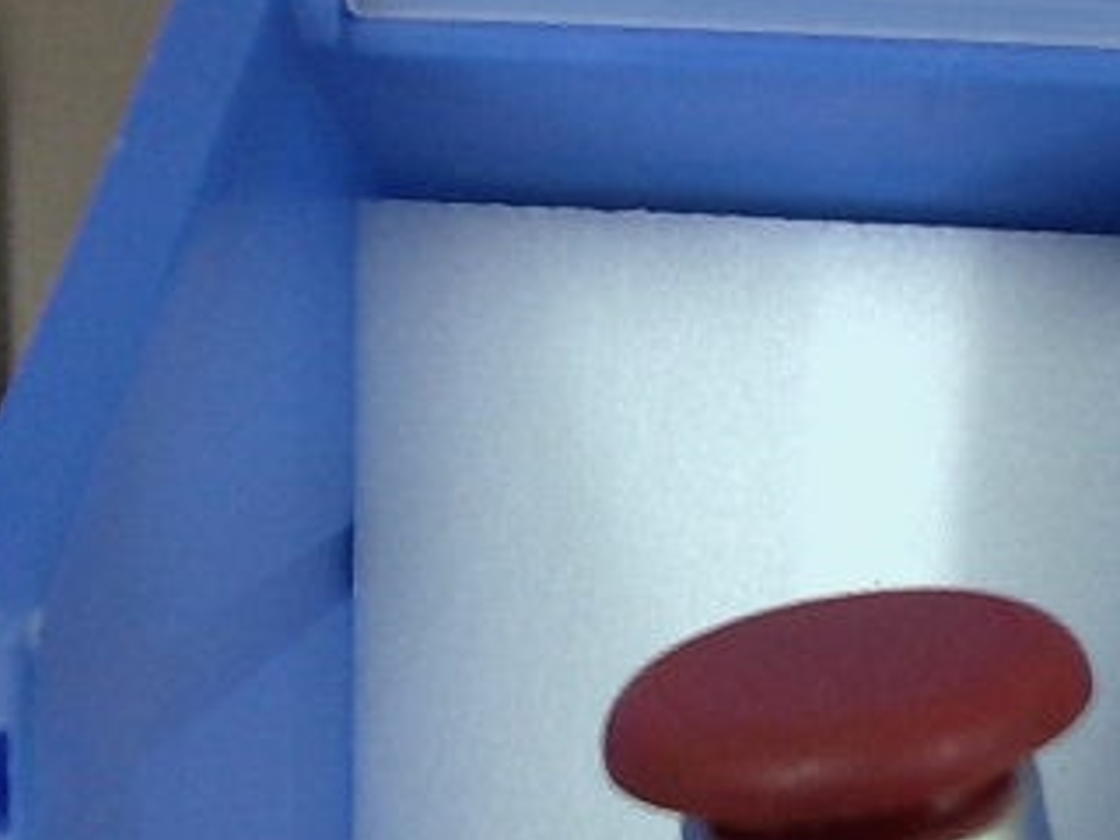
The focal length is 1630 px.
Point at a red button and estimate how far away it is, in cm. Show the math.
Position in the image: (834, 729)
Endpoints: (611, 768), (1091, 688)
Size in the image = sqrt((1091 - 611)^2 + (768 - 688)^2) = 487 px
Physical size: about 4.1 cm
Distance = focal length * physical size / size in the image = 1630 * 4.1 / 487 = 13.7 cm
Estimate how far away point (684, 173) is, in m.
0.248
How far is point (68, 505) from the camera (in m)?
0.163
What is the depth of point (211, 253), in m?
0.194
